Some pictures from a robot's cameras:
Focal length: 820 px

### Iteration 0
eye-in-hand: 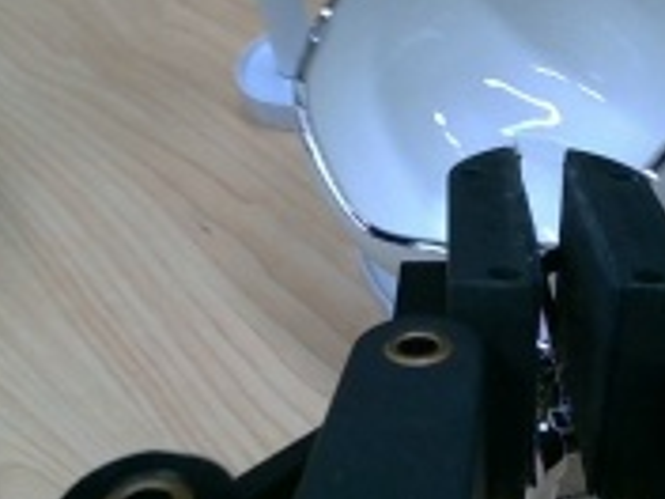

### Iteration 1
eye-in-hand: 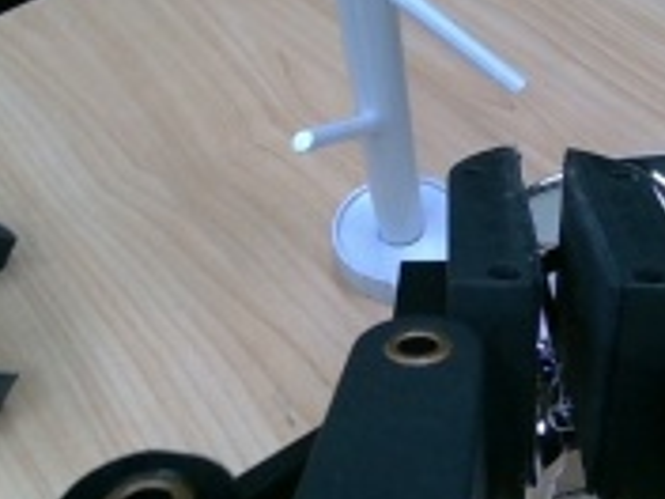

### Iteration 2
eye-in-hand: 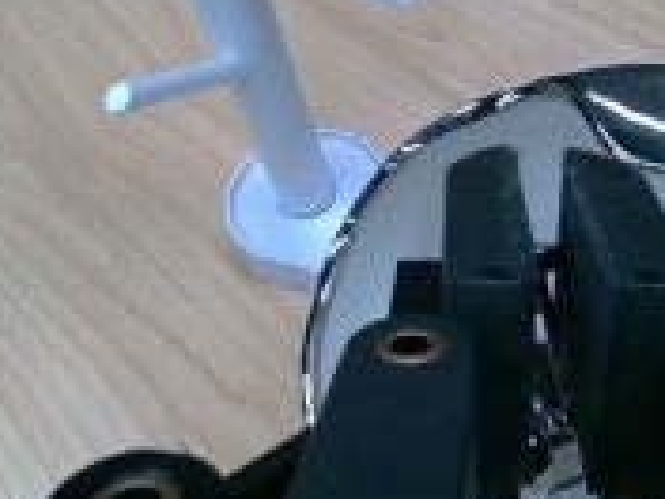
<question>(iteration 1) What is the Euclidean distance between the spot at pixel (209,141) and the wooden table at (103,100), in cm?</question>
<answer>7.4</answer>
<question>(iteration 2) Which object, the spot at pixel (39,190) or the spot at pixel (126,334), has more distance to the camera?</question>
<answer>spot at pixel (39,190)</answer>
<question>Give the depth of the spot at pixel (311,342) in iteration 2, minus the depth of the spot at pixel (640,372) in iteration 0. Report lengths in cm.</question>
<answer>9.4</answer>
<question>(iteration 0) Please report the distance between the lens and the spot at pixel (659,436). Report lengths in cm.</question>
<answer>7.8</answer>
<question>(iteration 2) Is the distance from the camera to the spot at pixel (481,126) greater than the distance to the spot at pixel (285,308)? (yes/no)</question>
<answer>No.</answer>
